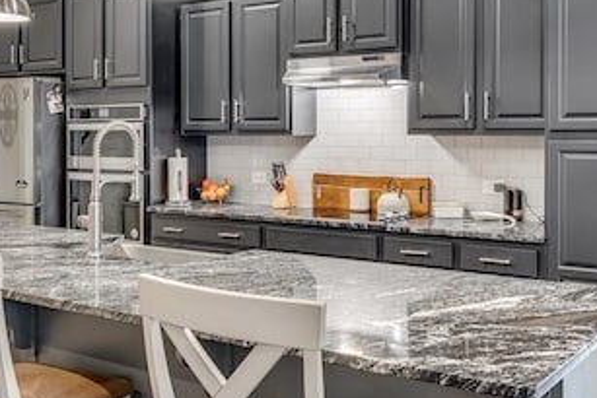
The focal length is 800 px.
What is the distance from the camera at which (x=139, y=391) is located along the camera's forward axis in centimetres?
241

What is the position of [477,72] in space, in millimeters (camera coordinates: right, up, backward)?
(906, 650, -4175)

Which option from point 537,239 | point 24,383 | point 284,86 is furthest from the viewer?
point 284,86

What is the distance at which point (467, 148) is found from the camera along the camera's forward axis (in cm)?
458

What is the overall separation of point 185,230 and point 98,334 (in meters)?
2.44

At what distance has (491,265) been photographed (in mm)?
3939

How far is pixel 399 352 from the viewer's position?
5.56 feet

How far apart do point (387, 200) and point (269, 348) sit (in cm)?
314

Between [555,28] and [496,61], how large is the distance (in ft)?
1.32

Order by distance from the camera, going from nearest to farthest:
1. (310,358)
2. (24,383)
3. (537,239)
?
(310,358) < (24,383) < (537,239)

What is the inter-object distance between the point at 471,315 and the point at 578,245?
6.21 ft

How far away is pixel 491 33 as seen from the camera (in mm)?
4100

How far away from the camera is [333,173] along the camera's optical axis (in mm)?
5086

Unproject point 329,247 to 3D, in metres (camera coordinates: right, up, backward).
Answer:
(0.16, -0.25, -4.34)

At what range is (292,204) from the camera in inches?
203

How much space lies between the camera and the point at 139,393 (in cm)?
241

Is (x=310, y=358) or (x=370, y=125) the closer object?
(x=310, y=358)

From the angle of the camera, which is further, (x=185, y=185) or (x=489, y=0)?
(x=185, y=185)

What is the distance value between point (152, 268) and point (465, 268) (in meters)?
1.84

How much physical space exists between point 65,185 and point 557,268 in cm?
332

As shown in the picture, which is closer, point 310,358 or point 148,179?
point 310,358

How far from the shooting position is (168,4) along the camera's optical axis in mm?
5269

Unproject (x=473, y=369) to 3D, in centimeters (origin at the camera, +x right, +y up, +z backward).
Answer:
(33, -32, -160)
